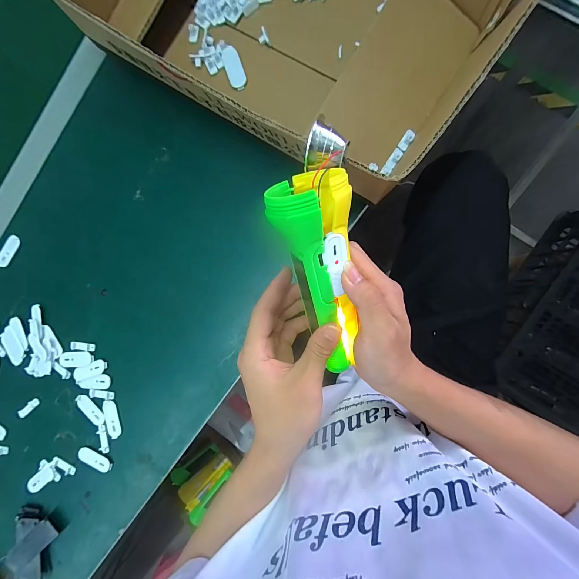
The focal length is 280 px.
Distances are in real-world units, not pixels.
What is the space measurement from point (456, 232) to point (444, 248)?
26mm

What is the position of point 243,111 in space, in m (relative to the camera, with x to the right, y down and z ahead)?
(-0.041, -0.155, 0.244)

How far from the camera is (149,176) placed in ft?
1.19

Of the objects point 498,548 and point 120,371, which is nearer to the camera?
point 498,548

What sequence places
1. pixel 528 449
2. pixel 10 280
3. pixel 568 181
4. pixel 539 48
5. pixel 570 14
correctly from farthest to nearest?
pixel 568 181, pixel 539 48, pixel 10 280, pixel 570 14, pixel 528 449

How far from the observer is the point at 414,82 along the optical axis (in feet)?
0.94

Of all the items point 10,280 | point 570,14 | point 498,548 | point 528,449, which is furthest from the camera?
point 10,280

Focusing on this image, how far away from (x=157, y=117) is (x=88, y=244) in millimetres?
189

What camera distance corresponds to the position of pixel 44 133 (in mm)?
393

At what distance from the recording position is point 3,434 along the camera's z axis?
41.0cm

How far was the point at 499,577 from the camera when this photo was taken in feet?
0.47

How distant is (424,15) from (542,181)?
3.008 ft

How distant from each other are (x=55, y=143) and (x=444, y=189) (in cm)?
54.8

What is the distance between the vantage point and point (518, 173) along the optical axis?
896 mm

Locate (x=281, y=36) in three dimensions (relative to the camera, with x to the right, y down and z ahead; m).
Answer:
(-0.010, -0.294, 0.323)

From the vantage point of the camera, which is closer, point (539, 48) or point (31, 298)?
point (31, 298)

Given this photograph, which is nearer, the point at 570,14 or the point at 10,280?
the point at 570,14

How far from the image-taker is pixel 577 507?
22.1cm

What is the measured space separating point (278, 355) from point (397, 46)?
0.33 meters

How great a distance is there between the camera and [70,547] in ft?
1.31

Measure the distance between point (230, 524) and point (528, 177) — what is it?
46.28 inches

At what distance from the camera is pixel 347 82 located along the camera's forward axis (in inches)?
11.14

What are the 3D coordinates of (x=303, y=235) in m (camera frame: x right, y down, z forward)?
(0.009, -0.035, 0.178)
